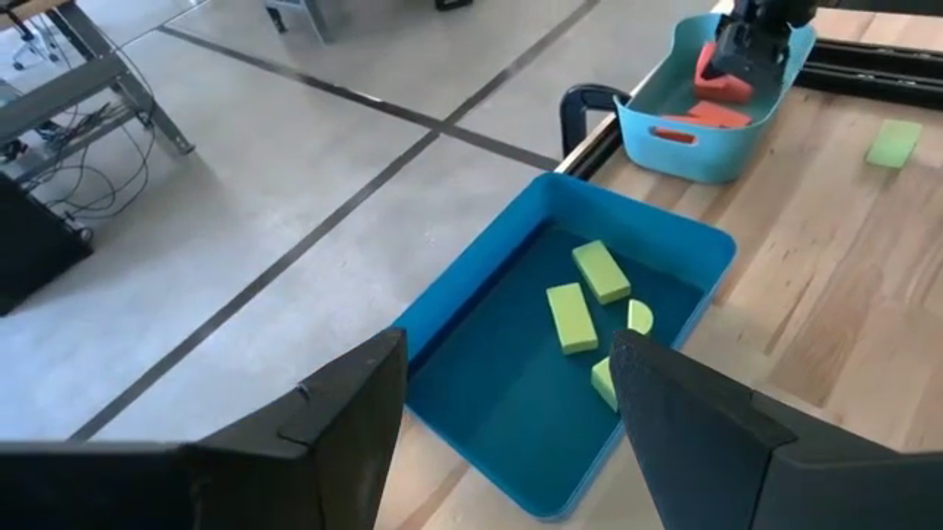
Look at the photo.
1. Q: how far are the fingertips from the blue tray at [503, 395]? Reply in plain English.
Something like 11.7 inches.
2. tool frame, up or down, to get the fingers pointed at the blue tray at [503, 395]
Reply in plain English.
Move the gripper down.
